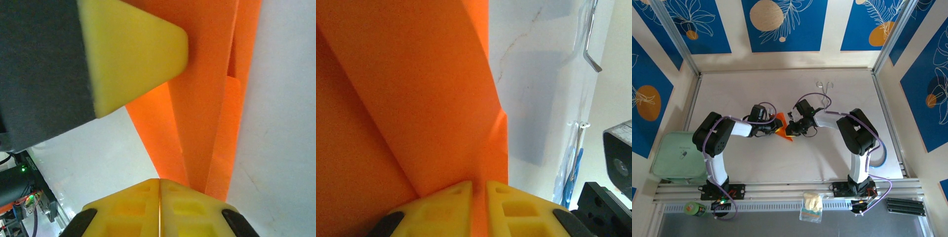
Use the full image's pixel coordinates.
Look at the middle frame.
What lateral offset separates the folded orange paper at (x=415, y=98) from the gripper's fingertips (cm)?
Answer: 2.0 cm to the left
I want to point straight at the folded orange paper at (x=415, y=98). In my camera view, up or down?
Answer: up
